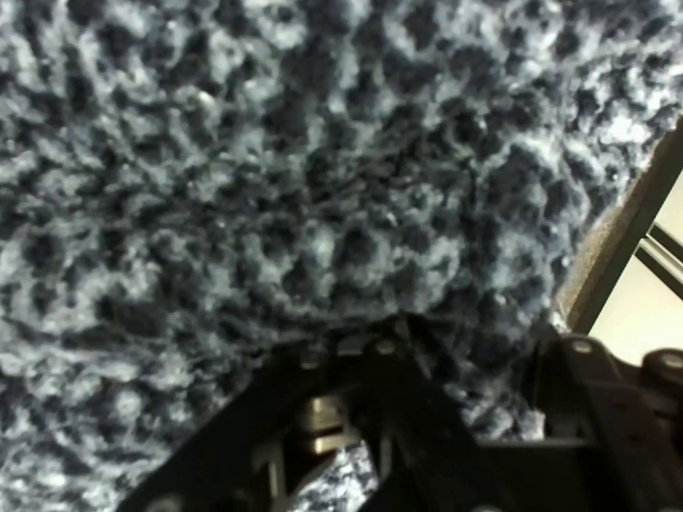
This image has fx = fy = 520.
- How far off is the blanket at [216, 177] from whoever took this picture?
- Around 12.4 centimeters
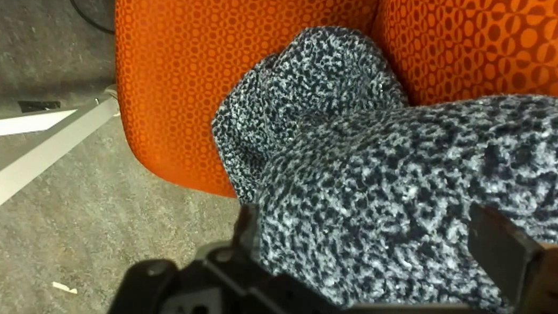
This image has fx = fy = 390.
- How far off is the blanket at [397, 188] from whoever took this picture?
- Around 24.6 centimeters
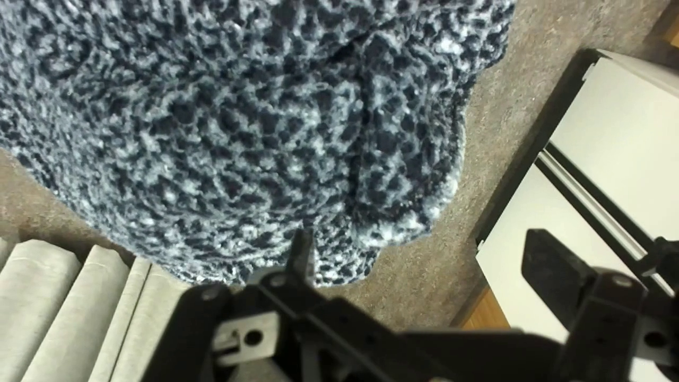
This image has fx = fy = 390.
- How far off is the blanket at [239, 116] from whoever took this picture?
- Around 17.9 centimeters
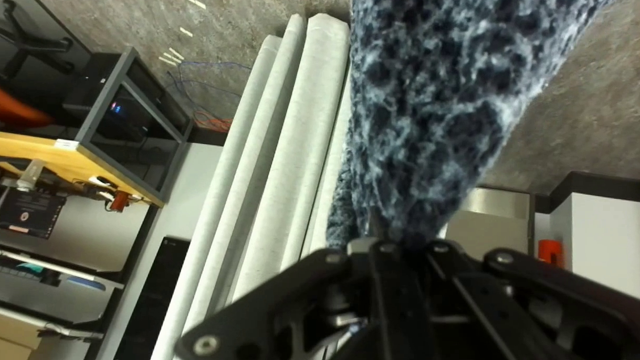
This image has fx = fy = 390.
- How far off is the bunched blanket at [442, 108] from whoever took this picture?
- Around 14.2 centimeters
